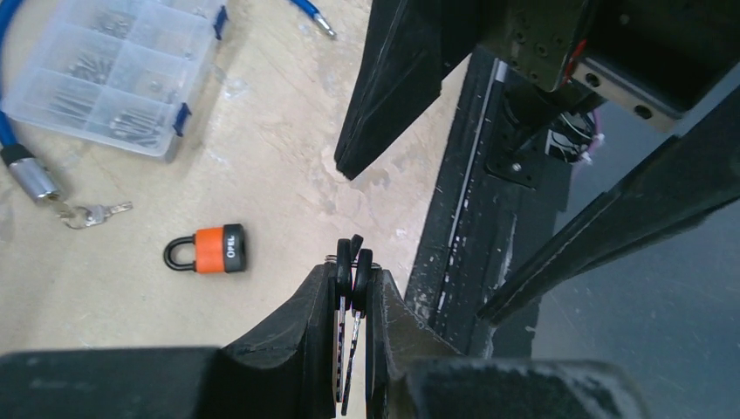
The surface at (472, 216) sits 17 inches from the camera.
The distance from the camera to the surface at (708, 260) is 19 inches.
The depth of the surface at (183, 286) is 14 inches.
Of the pair the surface at (159, 294) and the surface at (448, 237), the one farther out is the surface at (448, 237).
Along the camera's viewing axis, the surface at (214, 34) is 15 inches out.
The range from the camera to the surface at (99, 39) is 14 inches.
